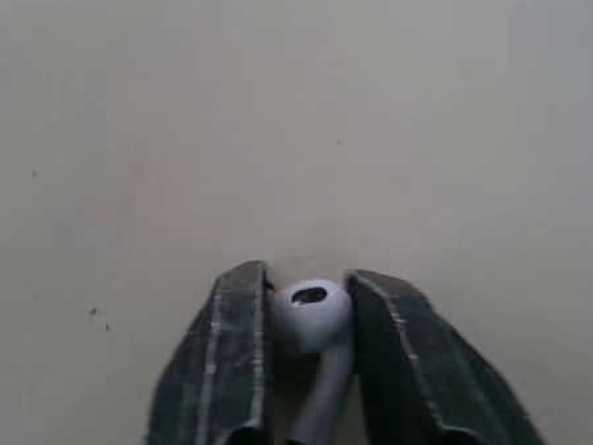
The distance from the camera to the white earbud near (312, 328) is 8.9 centimeters.
Measured in 3D, the distance from pixel (156, 398) to the white earbud near (312, 328) is 3.4 centimeters.
From the camera's viewpoint, the farther of pixel (465, 377) and pixel (127, 296) is pixel (127, 296).
Looking through the camera, pixel (428, 415) is about 6.2 centimeters away.
As the crow flies, pixel (125, 326) to pixel (150, 303) is 0.6 centimeters.
